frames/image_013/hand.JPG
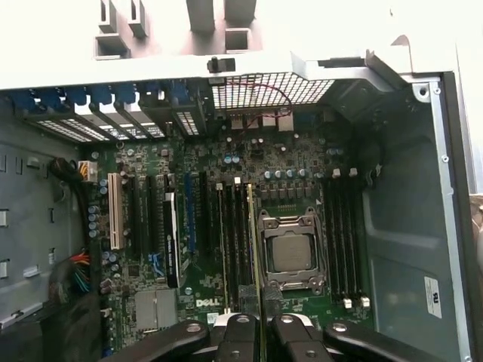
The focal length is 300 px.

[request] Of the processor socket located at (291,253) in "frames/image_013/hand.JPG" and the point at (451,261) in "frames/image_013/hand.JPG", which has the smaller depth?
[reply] the point at (451,261) in "frames/image_013/hand.JPG"
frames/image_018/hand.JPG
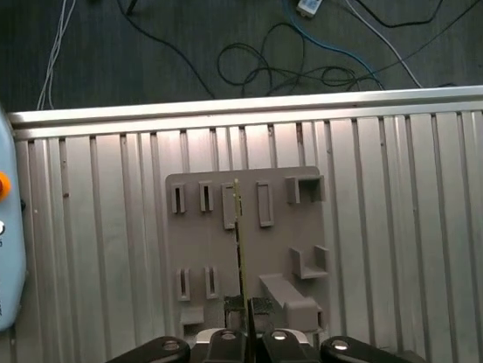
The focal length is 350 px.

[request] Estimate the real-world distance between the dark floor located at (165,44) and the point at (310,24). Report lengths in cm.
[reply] 57.2 cm
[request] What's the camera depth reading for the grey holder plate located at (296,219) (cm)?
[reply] 47.1 cm
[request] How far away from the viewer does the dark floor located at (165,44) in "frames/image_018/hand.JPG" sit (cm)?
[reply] 129.3 cm
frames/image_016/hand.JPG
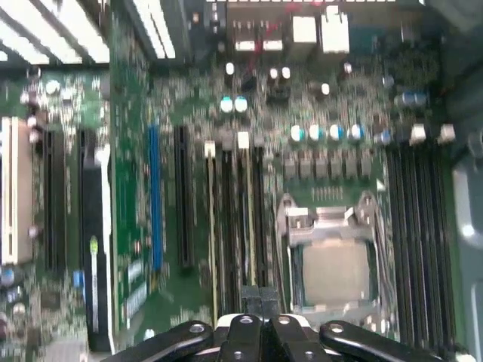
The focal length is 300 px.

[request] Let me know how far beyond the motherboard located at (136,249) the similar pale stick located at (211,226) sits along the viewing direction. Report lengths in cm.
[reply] 4.3 cm
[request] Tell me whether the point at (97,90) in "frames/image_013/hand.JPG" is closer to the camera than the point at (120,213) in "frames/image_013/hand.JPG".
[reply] yes
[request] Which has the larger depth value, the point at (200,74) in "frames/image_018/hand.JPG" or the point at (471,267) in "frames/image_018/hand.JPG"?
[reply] the point at (200,74) in "frames/image_018/hand.JPG"
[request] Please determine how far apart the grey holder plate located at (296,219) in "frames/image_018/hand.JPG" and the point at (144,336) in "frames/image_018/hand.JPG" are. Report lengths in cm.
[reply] 25.3 cm
